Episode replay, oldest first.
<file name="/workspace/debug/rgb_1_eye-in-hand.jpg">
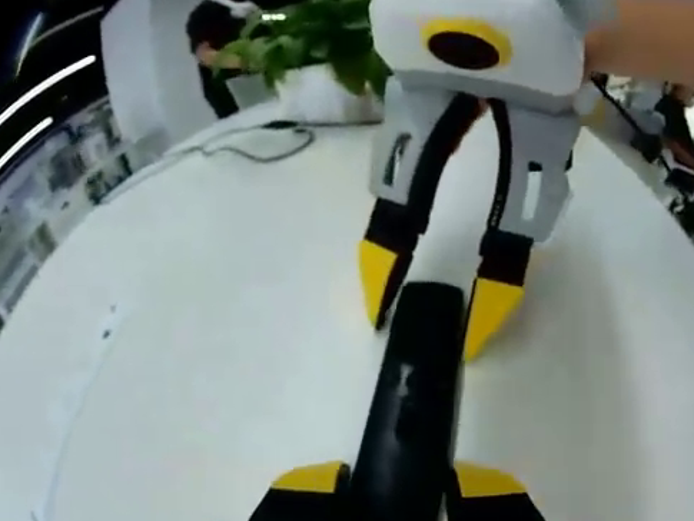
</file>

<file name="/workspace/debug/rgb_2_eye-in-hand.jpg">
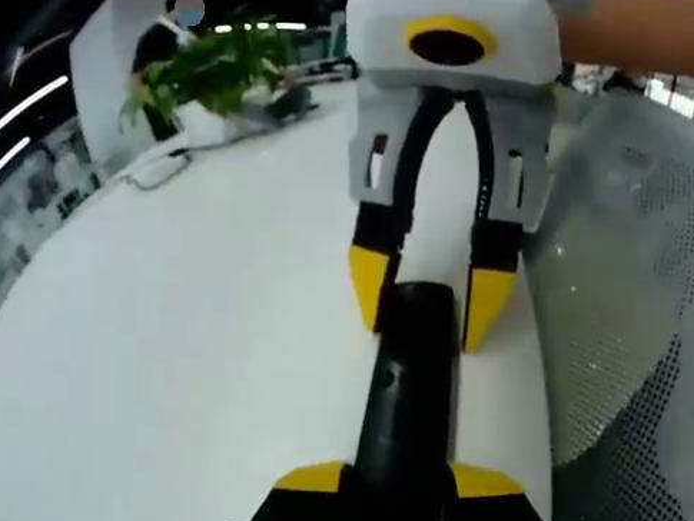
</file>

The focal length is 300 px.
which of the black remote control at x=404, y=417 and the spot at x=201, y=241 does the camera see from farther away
spot at x=201, y=241
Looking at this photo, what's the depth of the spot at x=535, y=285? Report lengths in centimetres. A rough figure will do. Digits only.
19
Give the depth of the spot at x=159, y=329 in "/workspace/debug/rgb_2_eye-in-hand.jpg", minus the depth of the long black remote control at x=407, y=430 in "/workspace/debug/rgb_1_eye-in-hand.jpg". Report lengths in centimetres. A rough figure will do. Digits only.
10
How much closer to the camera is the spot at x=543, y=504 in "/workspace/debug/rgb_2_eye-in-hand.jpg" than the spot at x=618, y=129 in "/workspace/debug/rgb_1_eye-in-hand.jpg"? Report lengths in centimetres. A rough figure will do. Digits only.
227
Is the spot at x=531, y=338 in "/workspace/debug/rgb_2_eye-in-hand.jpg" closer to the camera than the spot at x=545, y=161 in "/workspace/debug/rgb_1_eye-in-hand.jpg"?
No
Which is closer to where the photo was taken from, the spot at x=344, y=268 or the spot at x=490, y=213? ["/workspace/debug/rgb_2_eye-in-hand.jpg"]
spot at x=490, y=213
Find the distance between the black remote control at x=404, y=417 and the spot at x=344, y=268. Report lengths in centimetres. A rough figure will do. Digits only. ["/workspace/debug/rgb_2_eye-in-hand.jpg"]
13
